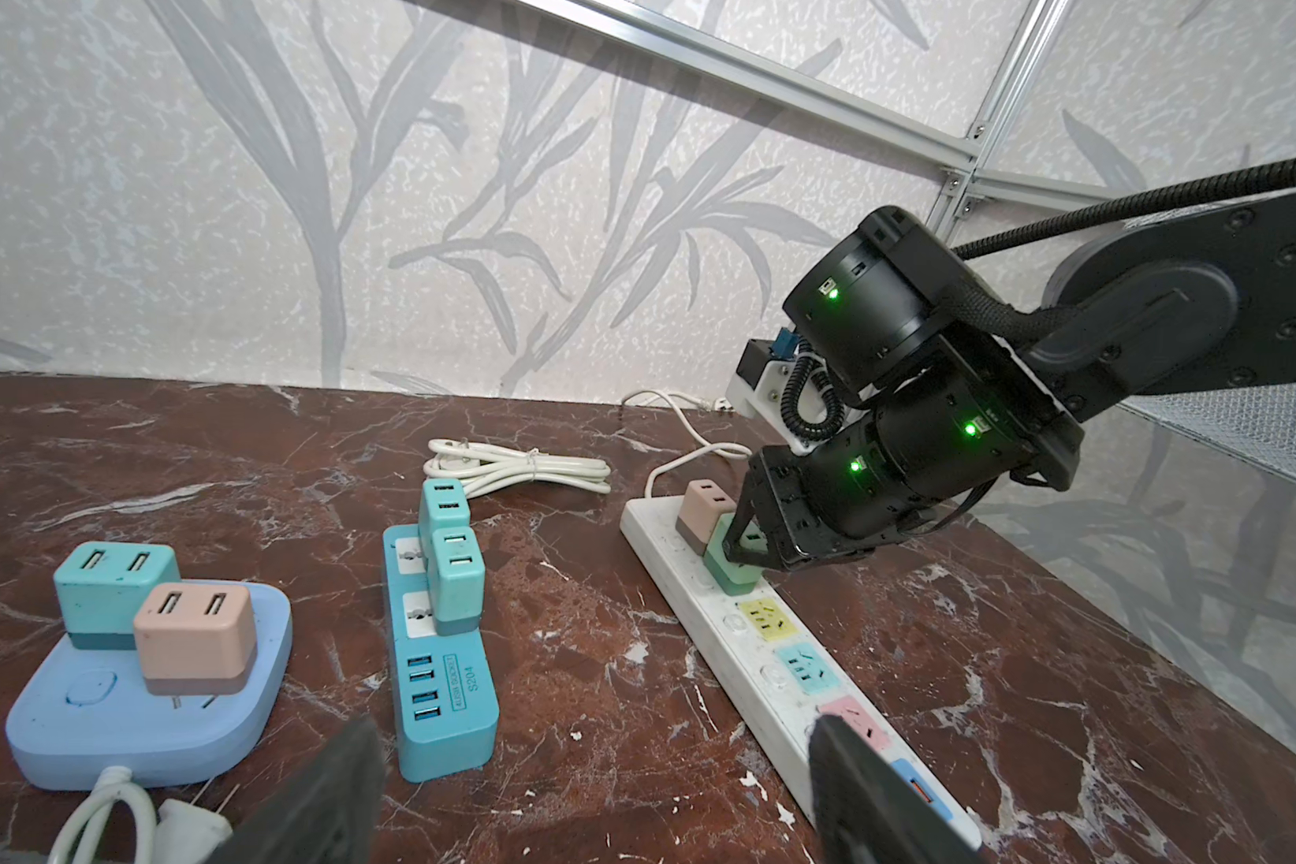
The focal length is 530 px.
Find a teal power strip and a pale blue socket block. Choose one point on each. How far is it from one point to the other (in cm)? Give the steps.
Teal power strip: at (443, 682), depth ≈ 29.2 cm
Pale blue socket block: at (106, 577), depth ≈ 24.8 cm
Gap across the image ≈ 15.8 cm
Depth gap = 29.2 − 24.8 = 4.4 cm
Straight-line distance = √(gap across the image² + depth gap²) = √(15.8² + 4.4²) = 16.4 cm
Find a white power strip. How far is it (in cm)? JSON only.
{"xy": [784, 682], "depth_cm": 34.8}
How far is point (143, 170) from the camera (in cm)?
47.7
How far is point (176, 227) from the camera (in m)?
0.50
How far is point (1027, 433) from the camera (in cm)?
23.1
